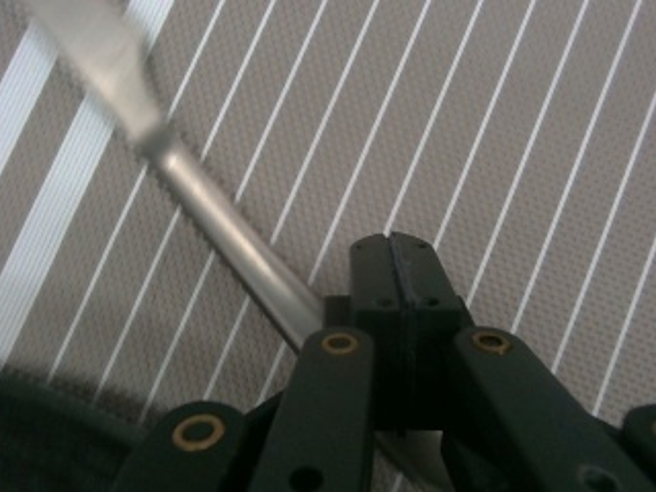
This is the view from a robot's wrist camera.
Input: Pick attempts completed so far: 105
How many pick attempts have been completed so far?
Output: 105 pick attempts
Input: Please report the distance between the lens and the knife located at (220, 220).
Output: 115 mm
Input: Is the spot at (441, 52) less than 200 mm from the camera?
Output: yes
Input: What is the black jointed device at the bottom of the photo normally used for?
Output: Gripping objects
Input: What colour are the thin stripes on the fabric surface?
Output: White
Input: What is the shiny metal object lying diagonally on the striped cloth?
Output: A table knife
